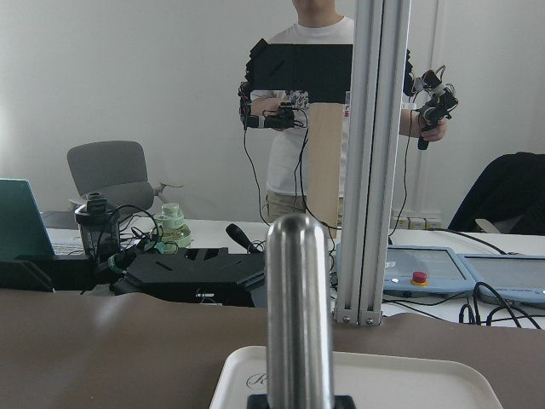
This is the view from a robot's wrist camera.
What's the camera depth reading for the point at [492, 130]? (Unit: cm) Round it. Digits only. 226
Relative to the camera, is the point at [77, 272] farther off than the point at [502, 59]? No.
Find the distance between the point at [437, 101] and the camera. (Unit: cm) Round it. Digits only. 109
what is distance between the point at [77, 272] and the point at [205, 45]
(Unit: cm) Round it. Digits only. 178
Between the point at [487, 43] and the point at [492, 130], what's the distance? (Unit: cm) Round it. Digits only. 48
Tell me the distance from the viewpoint to the point at [331, 295]. (Unit: cm) Round it. Digits only. 81
Is the point at [487, 43] less than 420 centimetres out from the lens? Yes.
